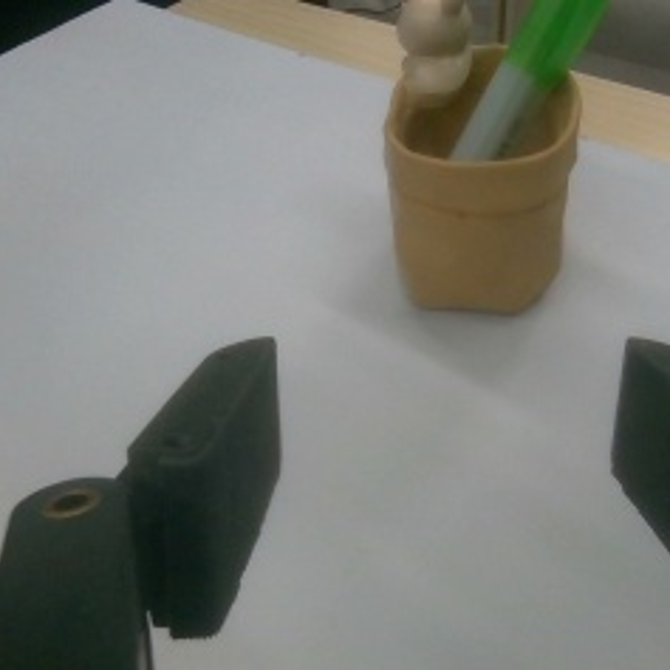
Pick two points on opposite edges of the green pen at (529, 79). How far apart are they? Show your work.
Physical size ~ 1.8 cm
Edges: (501, 63), (548, 90)
Size in the image = sqrt((548 - 501)**2 + (90 - 63)**2) = 54 px
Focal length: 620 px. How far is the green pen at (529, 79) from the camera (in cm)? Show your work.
Depth = focal length * physical size / size in the image = 620 * 1.8 / 54 = 20.7 cm
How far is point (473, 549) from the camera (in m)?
0.196
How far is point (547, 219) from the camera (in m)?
0.213
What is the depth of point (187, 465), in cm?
6.6
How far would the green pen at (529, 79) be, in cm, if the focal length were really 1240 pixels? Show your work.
Depth = focal length * physical size / size in the image = 1240 * 1.8 / 54 = 41.3 cm
